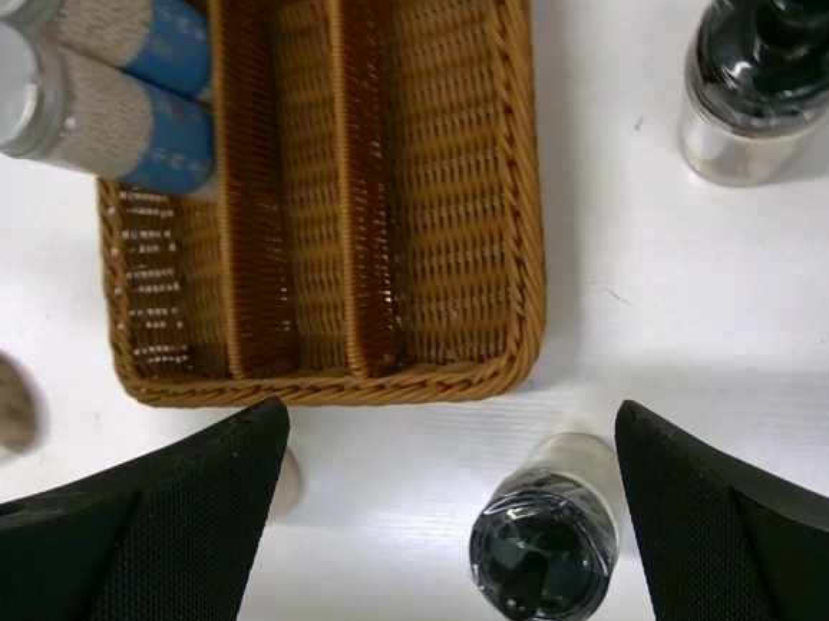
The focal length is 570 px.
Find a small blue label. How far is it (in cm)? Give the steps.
Location: (177, 164)
Endpoints: (162, 191), (186, 100)
Apparent size = √((186 - 162)² + (191 - 100)²) = 94 px
Physical size ≈ 5.5 cm
Depth = focal length · physical size / apparent size = 570 · 5.5 / 94 = 33.4 cm
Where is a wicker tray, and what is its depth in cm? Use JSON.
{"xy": [365, 270], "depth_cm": 32.3}
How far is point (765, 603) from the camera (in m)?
0.07
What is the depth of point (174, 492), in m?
0.10
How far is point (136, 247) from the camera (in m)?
0.38
